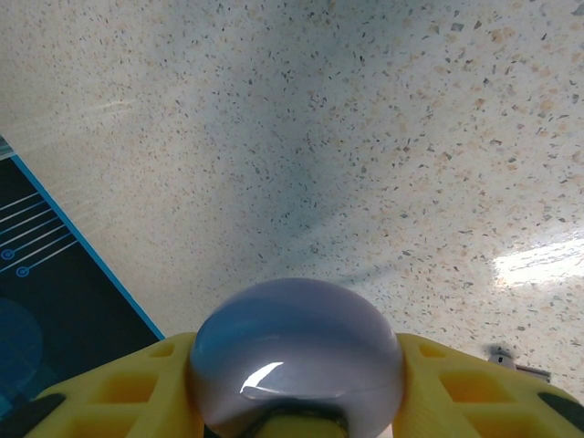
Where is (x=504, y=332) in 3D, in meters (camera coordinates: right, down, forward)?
(0.123, 0.064, 0.206)

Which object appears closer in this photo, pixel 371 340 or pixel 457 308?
pixel 371 340

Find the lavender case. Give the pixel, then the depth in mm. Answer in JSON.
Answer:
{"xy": [297, 351], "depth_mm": 71}

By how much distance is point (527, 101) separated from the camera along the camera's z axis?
14.4 centimetres

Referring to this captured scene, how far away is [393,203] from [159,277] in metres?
0.380

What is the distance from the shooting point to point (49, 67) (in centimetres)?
36.6

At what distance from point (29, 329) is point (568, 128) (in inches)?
28.64

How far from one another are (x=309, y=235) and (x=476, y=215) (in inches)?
4.59

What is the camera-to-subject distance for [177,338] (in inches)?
3.49

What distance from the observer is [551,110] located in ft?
0.463

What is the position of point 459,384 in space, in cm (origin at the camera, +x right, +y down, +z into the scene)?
(3.1, 3.0, 6.5)

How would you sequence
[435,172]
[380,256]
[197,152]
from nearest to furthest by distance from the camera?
[435,172], [380,256], [197,152]

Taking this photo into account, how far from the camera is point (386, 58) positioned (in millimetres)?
168

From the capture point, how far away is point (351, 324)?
0.243ft

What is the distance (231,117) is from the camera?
24.8 cm

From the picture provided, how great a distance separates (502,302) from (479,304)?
13 mm

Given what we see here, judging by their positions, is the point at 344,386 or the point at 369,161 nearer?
the point at 344,386

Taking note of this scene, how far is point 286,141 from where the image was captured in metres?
0.230
